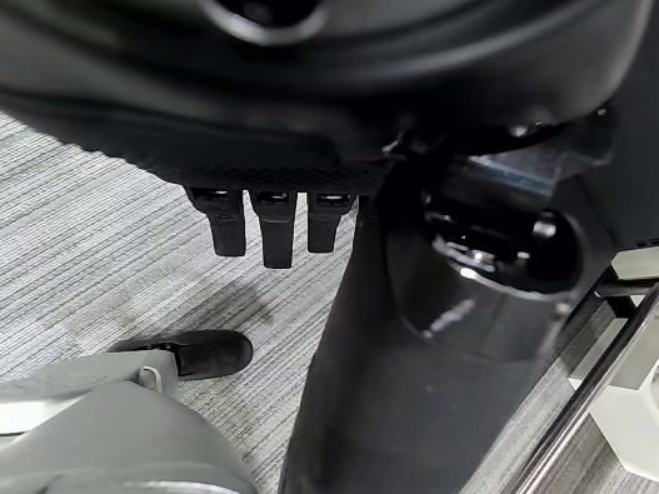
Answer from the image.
Query: What's the range from the camera to the spot at pixel (236, 437)?
a. 33.9 centimetres
b. 55.8 centimetres
c. 91.9 centimetres
d. 151.3 centimetres
Result: b
Query: Let me know whether the spot at pixel (279, 449) is farther from the camera than 99 centimetres.
a. No
b. Yes
Result: a
Query: Okay, the spot at pixel (535, 462) versus the spot at pixel (643, 470): which one's closer to the camera?
a. the spot at pixel (535, 462)
b. the spot at pixel (643, 470)
Result: a
Query: Compute the depth of the spot at pixel (654, 308) in camera coordinates.
a. 63.0 centimetres
b. 29.2 centimetres
c. 42.9 centimetres
Result: a
Query: Can you tell how far the spot at pixel (25, 493) is from the camera?
a. 5.1 centimetres
b. 11.3 centimetres
Result: b
Query: Please estimate how far the spot at pixel (265, 370) lies from the spot at pixel (236, 437).
a. 16.8 centimetres
b. 27.7 centimetres
c. 6.2 centimetres
d. 10.2 centimetres
Result: d
Query: How far from the camera would you say the spot at pixel (265, 370) is?
a. 107.8 centimetres
b. 58.6 centimetres
Result: b
Query: Can you measure the spot at pixel (25, 493) to the spot at pixel (535, 462)?
a. 60.9 centimetres
b. 96.3 centimetres
c. 152.4 centimetres
d. 241.2 centimetres
Result: a
